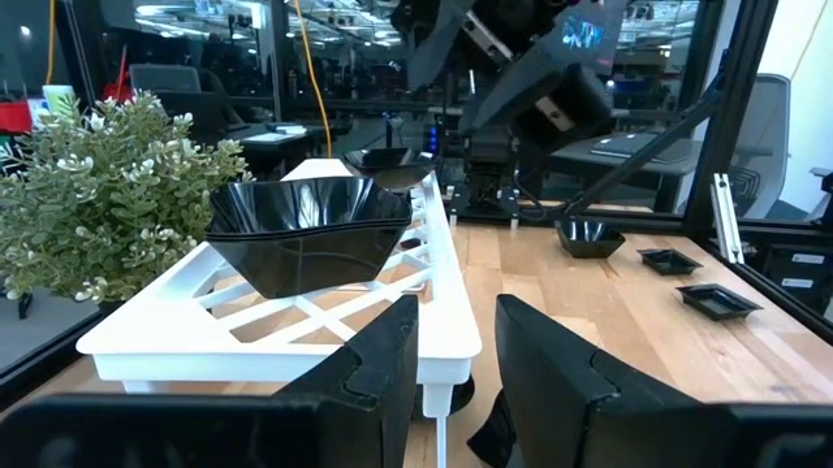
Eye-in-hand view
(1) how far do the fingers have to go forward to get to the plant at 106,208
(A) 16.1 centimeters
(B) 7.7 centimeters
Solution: (A)
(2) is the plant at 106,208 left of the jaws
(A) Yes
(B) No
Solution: (A)
